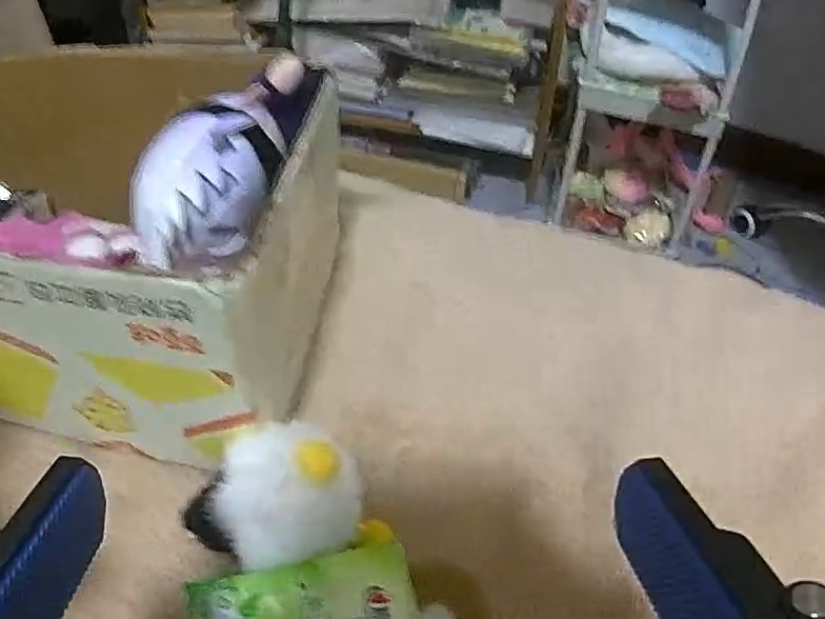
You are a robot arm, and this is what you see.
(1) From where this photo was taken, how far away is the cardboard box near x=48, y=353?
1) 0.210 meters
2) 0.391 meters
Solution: 1) 0.210 meters
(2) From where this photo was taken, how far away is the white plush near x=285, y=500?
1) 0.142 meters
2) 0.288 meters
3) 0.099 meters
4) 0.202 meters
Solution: 4) 0.202 meters
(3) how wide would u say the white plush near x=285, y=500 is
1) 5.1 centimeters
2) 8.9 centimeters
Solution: 1) 5.1 centimeters
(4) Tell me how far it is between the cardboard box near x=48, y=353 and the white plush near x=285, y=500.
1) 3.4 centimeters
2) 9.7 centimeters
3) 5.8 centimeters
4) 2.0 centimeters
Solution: 2) 9.7 centimeters
